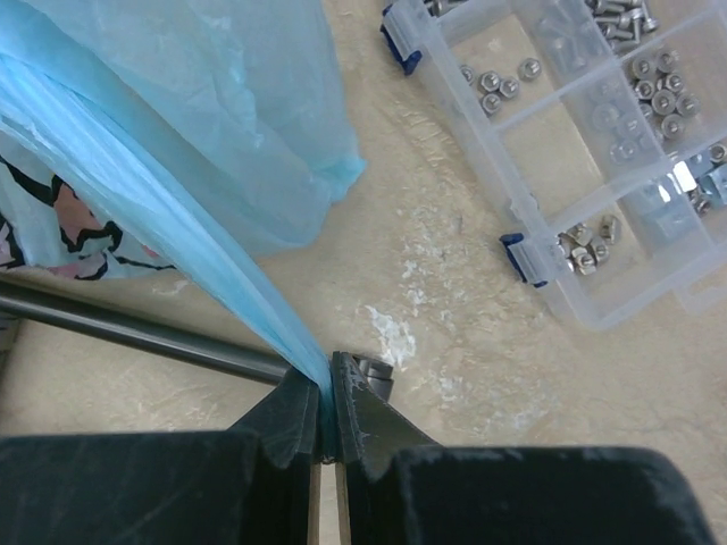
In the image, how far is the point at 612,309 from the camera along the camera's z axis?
229 mm

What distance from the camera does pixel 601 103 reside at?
243 millimetres

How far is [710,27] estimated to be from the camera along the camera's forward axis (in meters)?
0.267

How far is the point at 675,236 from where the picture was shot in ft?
0.834

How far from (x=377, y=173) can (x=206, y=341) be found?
11.4 centimetres

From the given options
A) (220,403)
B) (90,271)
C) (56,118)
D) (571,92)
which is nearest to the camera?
(56,118)

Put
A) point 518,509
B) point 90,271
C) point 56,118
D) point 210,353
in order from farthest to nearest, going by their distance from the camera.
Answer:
point 210,353 > point 90,271 > point 56,118 > point 518,509

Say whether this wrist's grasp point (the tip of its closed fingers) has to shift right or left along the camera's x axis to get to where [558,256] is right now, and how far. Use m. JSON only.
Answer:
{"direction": "right", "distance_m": 0.095}

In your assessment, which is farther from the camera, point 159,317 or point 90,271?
point 159,317

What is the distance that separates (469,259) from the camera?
0.251 metres

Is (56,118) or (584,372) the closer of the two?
(56,118)

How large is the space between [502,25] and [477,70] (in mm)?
26

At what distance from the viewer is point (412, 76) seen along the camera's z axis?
248mm

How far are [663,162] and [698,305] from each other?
0.294ft

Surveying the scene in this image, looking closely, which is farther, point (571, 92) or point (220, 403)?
point (571, 92)

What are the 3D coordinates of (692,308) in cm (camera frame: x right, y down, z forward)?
(17.4, 1.9, 26.8)

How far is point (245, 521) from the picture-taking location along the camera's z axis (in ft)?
0.107

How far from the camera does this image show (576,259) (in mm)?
256

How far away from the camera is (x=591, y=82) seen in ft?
0.776

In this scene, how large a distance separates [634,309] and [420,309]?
0.095 metres

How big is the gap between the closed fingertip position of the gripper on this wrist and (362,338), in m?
0.095

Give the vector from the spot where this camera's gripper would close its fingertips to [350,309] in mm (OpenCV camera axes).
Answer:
(3, -10, 94)

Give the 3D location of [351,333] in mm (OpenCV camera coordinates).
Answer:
(-6, 30, 241)

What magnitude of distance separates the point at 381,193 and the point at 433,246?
0.122ft

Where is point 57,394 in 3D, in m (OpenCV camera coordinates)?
(-0.143, 0.057, 0.220)

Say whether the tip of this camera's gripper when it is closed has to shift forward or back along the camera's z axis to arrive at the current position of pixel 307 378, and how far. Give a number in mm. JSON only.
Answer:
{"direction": "back", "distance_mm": 37}

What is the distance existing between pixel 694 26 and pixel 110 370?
13.51 inches
